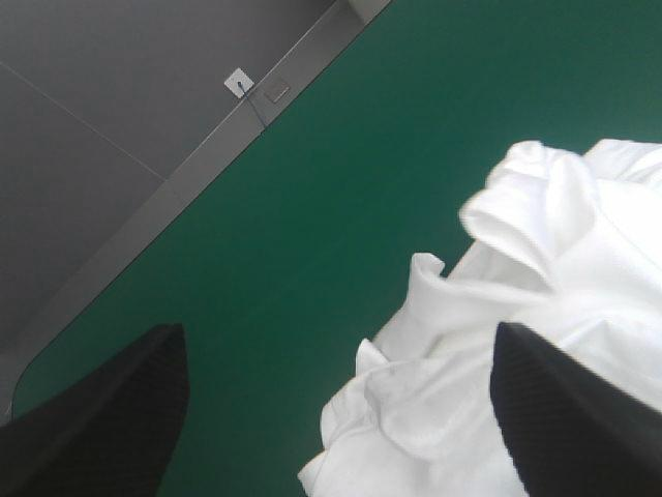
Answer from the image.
Prompt: Check whether the distance from the camera to the crumpled T-shirt located at <577, 300> is below 500 millimetres.
Response: Yes

Prompt: In this picture, how far from the camera is point <40, 429>?
Response: Around 76 millimetres.

Prompt: In this photo, does point <299, 278> lie less than 200 millimetres from the point the shot was taken from?
Response: No

Prompt: point <601, 349> further from lens than point <603, 26>
Response: No

